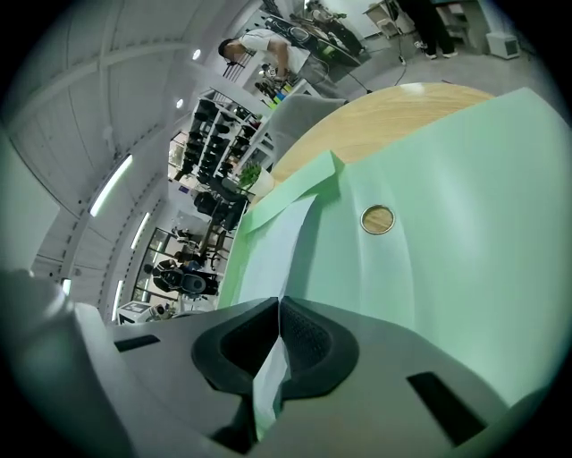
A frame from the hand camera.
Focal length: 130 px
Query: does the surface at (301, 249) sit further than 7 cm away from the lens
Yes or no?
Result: Yes
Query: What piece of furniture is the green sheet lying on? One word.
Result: Table
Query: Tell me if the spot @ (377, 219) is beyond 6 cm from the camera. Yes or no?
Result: Yes
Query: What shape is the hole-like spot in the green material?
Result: It is round.
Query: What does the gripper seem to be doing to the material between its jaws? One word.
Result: Grasping
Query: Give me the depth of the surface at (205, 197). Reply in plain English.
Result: 275.9 cm or so.
